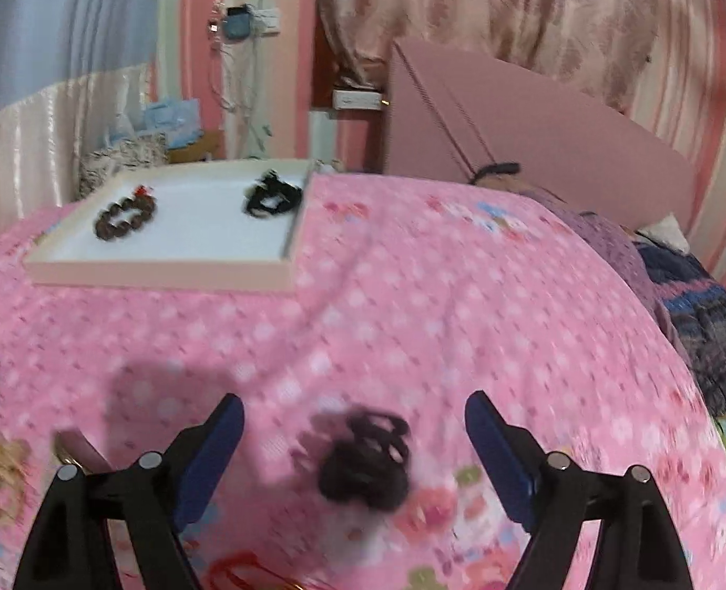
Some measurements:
the spot at pixel (623,267) / the spot at pixel (197,394) distance (cm): 98.2
nearer of the spot at pixel (623,267) and the spot at pixel (589,138): spot at pixel (623,267)
Euclidean the spot at pixel (194,313)–the spot at pixel (315,472) (cm): 15.6
Distance (the spot at pixel (589,138), the spot at pixel (402,238)) (cm): 122.0
camera range to the spot at pixel (197,394) (cm): 18.0
depth of the spot at pixel (315,472) (cm): 15.4
distant one of the spot at pixel (194,313), the spot at pixel (402,238): spot at pixel (402,238)
viewer distance to the spot at pixel (325,220) (cm): 35.3
